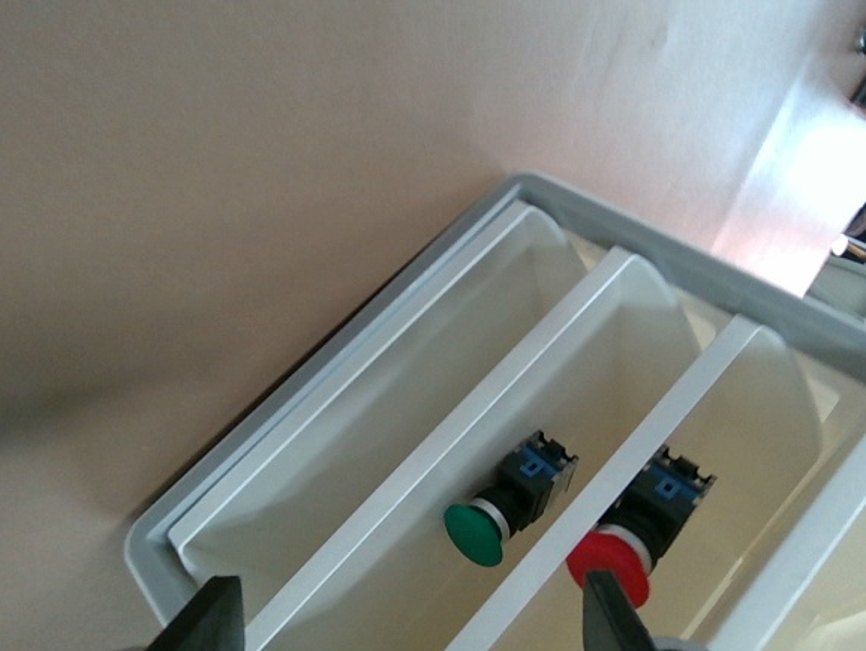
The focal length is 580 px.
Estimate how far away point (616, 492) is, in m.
0.24
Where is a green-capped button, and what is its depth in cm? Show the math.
Location: (478, 534)
Endpoints: (448, 507), (501, 560)
Apparent span = √((501 - 448)² + (560 - 507)²) = 75 px
Real span ≈ 4.0 cm
Distance from the camera = focal length × real span / apparent span = 580 × 4.0 / 75 = 30.9 cm
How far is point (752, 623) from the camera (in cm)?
19.4
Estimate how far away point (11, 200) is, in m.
0.17
